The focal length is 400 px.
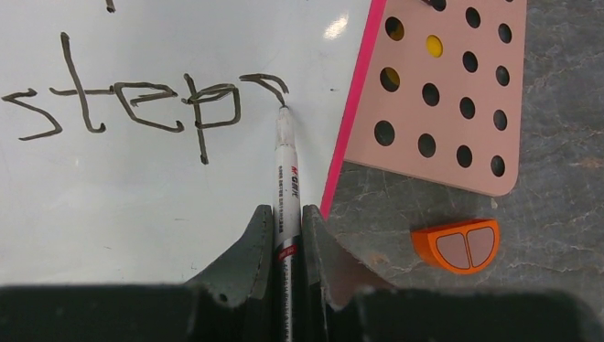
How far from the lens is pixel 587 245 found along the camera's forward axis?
1.237 feet

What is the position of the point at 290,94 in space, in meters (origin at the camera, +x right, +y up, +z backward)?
(-0.005, 0.036, -0.183)

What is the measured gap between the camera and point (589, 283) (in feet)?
1.223

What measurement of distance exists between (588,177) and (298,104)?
0.345 m

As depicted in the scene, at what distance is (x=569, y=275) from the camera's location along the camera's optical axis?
1.214 feet

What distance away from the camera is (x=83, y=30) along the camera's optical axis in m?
0.155

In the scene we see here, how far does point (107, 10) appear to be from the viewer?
15.1cm

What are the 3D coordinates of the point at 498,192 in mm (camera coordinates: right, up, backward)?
(174, -19, -353)

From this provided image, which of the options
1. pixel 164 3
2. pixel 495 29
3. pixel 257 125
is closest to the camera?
pixel 164 3

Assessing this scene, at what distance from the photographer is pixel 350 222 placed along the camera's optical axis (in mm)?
339

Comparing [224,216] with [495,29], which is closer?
[224,216]

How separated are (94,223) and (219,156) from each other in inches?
3.55

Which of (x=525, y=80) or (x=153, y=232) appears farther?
(x=525, y=80)

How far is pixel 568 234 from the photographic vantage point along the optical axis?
375 millimetres

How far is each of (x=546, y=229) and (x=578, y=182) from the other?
0.060 metres

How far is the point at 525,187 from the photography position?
37.1 centimetres

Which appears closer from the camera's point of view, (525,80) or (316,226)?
(316,226)

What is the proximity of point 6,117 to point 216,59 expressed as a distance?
100mm

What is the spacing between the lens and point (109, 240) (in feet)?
0.782

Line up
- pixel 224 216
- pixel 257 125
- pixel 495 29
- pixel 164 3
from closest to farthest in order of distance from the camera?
pixel 164 3
pixel 257 125
pixel 224 216
pixel 495 29

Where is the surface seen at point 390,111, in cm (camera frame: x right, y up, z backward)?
(6.7, 4.6, -30.3)

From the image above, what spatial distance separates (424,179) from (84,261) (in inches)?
9.97

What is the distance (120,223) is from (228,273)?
176 mm
